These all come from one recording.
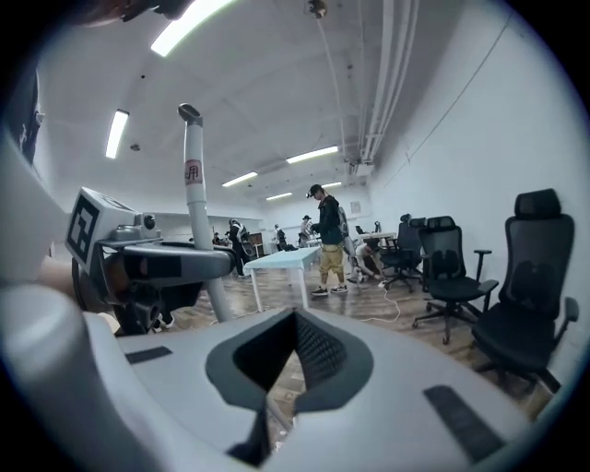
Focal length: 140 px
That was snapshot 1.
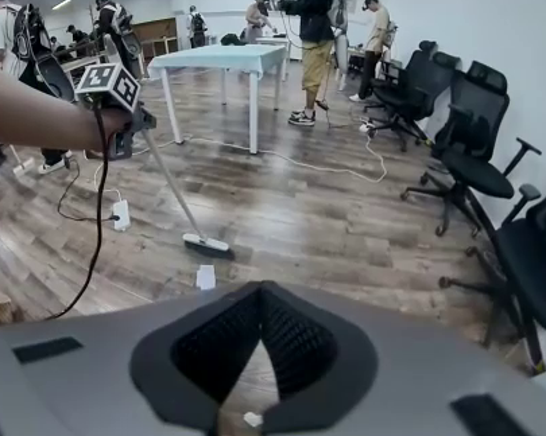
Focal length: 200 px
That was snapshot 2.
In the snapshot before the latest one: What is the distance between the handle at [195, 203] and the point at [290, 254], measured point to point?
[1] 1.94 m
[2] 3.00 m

1

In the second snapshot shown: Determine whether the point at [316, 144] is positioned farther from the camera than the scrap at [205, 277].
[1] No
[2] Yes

2

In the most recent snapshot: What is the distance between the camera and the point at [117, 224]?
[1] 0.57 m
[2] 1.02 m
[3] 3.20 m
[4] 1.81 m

2

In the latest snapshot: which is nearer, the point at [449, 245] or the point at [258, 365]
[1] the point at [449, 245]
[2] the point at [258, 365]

2

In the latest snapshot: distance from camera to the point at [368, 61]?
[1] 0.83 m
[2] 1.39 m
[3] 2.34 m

3

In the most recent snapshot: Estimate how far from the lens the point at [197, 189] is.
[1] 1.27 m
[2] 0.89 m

1

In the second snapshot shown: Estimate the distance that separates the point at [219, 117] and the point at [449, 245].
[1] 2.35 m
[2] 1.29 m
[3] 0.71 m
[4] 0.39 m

1

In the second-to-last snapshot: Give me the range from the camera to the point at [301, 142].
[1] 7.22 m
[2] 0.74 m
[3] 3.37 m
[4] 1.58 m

3

